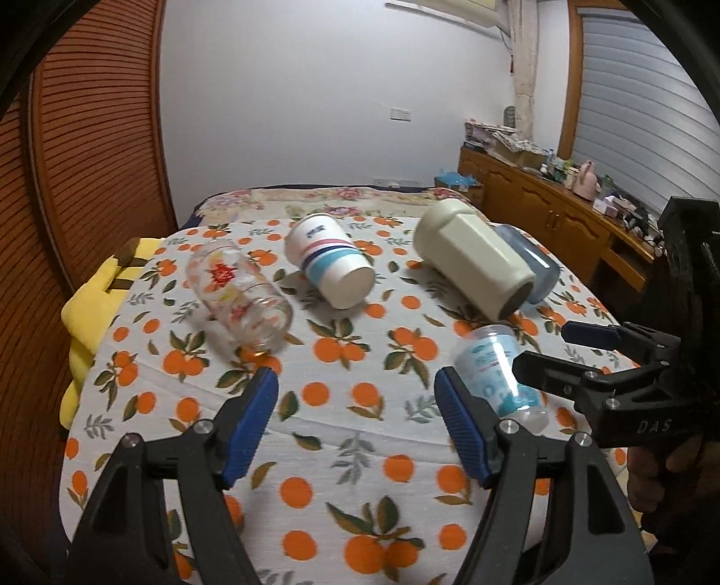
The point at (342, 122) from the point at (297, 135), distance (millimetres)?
360

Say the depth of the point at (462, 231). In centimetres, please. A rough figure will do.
27

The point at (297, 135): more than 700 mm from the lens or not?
Yes

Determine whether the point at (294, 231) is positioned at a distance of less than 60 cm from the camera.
Yes

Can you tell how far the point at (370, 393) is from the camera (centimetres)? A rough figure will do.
20

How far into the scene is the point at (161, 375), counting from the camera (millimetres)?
188

